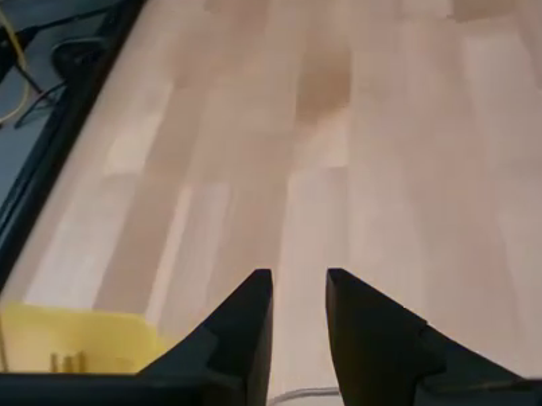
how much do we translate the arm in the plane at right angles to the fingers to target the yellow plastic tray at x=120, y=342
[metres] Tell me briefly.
0.094 meters left and 0.110 meters down, roughly.
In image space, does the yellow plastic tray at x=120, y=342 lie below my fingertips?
Yes.
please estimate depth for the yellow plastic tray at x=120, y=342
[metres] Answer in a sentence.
It's 0.264 meters away.
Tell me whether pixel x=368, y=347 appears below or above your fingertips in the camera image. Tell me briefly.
Pixel x=368, y=347 appears below the fingertips in the camera image.
